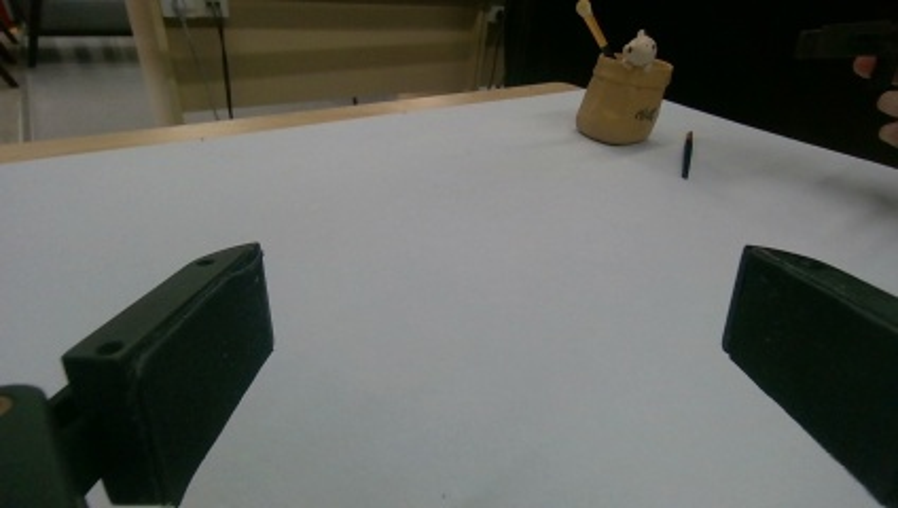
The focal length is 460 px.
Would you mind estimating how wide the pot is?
About 75 mm.
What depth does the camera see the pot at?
About 443 mm.
